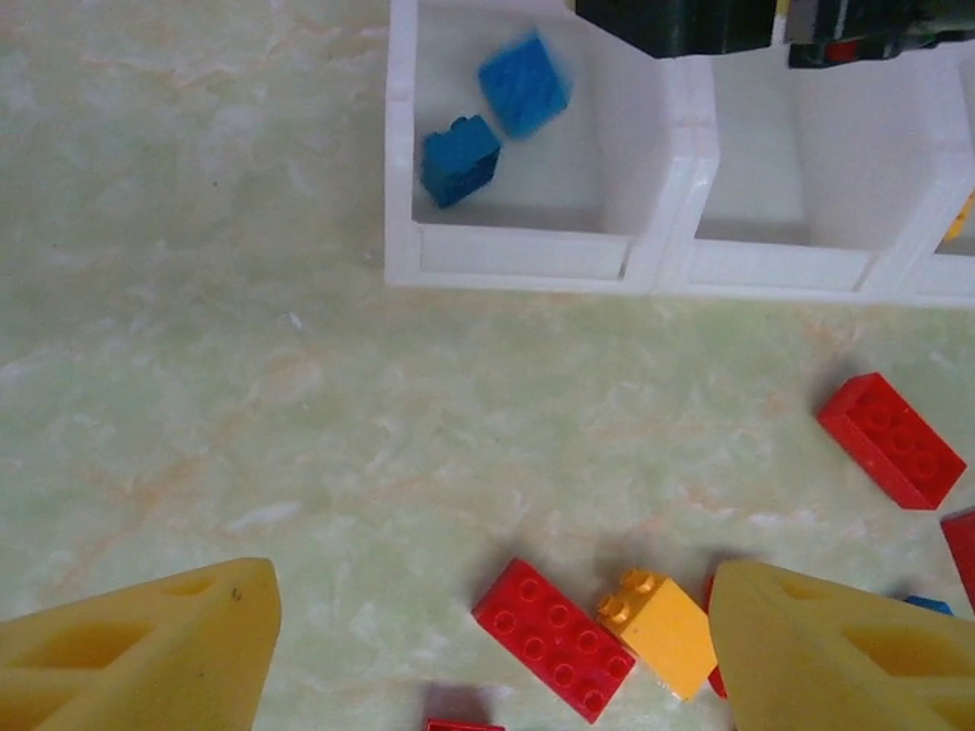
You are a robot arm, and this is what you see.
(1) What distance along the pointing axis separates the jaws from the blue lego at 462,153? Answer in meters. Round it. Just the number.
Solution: 0.21
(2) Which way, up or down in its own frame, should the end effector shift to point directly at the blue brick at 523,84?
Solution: up
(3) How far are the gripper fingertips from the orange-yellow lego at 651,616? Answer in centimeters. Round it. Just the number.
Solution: 18
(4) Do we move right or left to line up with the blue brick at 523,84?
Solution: right
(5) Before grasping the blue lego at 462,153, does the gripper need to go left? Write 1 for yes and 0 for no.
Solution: 1
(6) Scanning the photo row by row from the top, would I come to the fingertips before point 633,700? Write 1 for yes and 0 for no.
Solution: 1
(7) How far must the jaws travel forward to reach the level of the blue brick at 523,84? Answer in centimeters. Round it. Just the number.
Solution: 25
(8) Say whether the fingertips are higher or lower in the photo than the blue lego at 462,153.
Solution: lower
